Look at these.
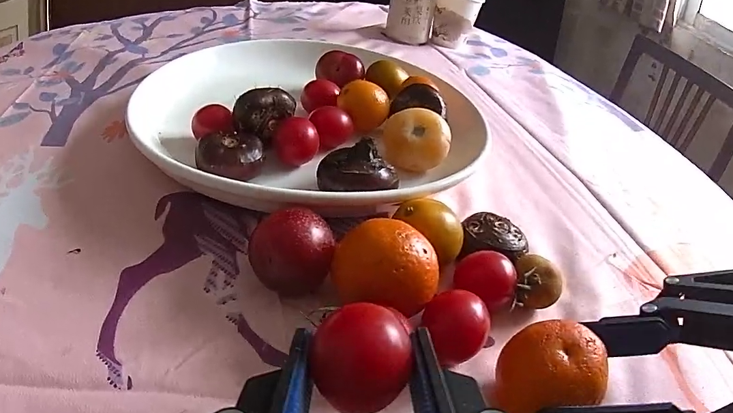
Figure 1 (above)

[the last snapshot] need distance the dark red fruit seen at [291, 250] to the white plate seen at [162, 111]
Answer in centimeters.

Approximately 18.0 centimeters.

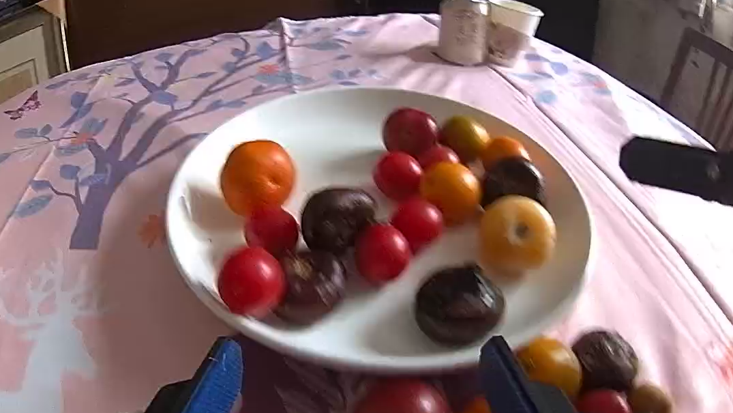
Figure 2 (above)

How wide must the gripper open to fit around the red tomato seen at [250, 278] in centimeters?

Approximately 2.9 centimeters.

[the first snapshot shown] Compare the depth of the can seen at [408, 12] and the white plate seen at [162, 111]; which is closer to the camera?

The white plate.

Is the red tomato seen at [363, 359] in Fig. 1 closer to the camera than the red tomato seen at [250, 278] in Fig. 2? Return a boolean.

True

